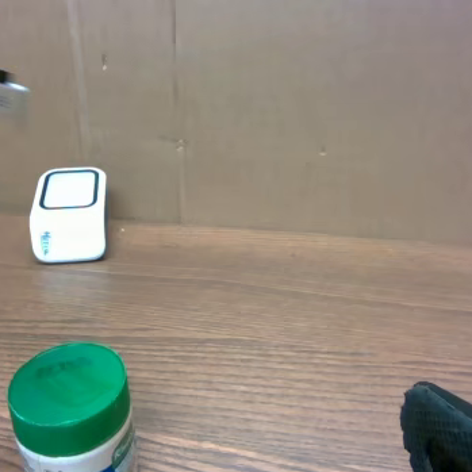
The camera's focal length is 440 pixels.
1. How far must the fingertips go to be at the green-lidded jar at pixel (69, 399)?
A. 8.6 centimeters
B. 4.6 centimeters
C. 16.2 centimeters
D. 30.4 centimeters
C
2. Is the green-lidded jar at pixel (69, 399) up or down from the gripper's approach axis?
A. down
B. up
A
